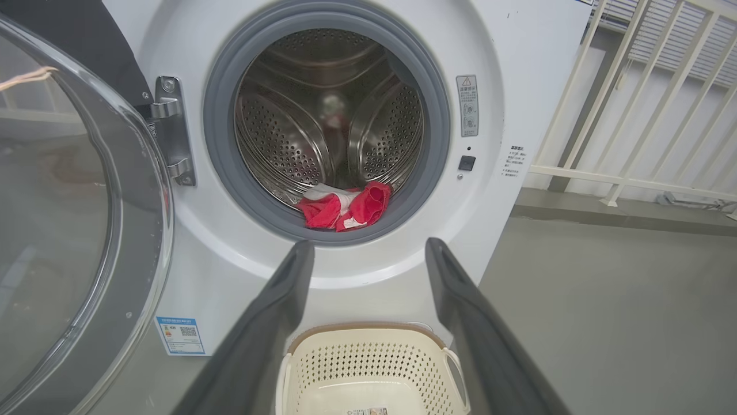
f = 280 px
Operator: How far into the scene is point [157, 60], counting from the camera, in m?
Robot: 0.317 meters
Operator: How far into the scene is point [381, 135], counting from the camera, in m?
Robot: 0.739 meters
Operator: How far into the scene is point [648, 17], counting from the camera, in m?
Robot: 1.087 meters
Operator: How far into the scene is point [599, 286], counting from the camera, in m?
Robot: 1.014 meters
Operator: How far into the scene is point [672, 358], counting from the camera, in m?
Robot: 0.752 meters
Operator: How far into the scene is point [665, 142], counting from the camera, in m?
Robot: 1.377 meters
